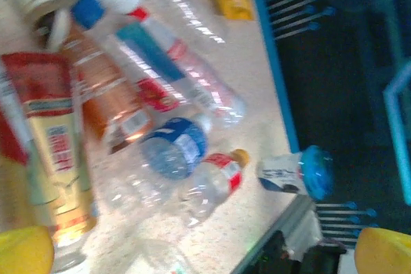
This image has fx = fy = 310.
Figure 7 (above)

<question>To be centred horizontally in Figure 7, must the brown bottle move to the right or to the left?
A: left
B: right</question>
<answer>B</answer>
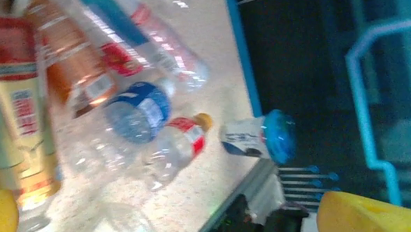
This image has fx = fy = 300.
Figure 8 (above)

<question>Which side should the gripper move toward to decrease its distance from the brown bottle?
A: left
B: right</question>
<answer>A</answer>
